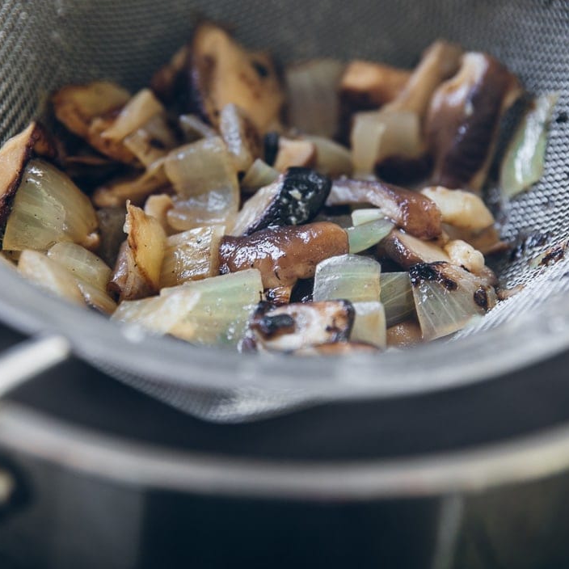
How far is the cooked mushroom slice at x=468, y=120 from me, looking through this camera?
9 in
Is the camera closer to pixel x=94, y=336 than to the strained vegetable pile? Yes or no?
yes
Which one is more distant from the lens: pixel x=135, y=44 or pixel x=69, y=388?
pixel x=135, y=44
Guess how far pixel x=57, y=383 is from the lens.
7 in
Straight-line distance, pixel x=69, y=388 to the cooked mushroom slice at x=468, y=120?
4 in
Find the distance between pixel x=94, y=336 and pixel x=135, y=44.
4 in
